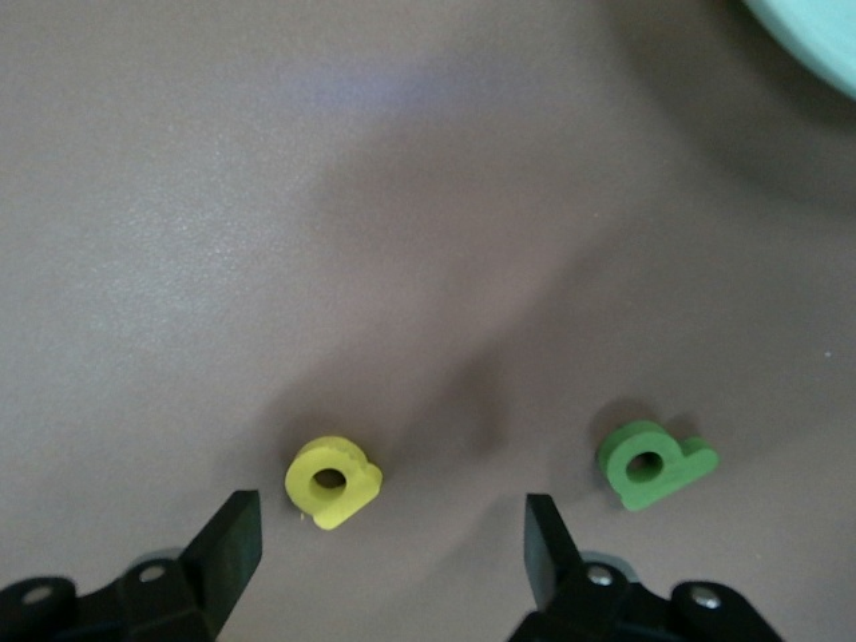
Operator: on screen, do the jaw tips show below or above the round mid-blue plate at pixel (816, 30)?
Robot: Below
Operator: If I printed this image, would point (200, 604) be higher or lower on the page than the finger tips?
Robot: Lower
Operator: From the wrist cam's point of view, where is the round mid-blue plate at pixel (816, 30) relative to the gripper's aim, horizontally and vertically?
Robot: Right 9.4 cm, up 12.8 cm
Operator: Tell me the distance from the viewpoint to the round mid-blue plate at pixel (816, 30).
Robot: Approx. 11.1 cm
